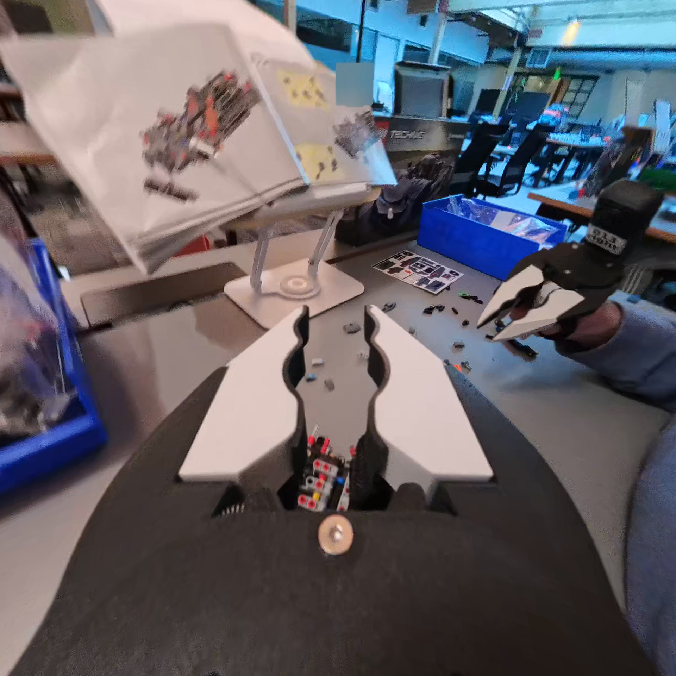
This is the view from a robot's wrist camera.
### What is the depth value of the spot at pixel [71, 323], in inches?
14.2 in

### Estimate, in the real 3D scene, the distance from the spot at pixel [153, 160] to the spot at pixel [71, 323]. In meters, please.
0.232 m

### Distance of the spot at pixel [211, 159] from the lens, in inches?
12.3 in

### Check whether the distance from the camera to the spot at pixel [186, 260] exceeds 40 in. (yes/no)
No

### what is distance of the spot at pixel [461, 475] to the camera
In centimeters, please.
6.2 cm

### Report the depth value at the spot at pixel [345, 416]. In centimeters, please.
33.5 cm

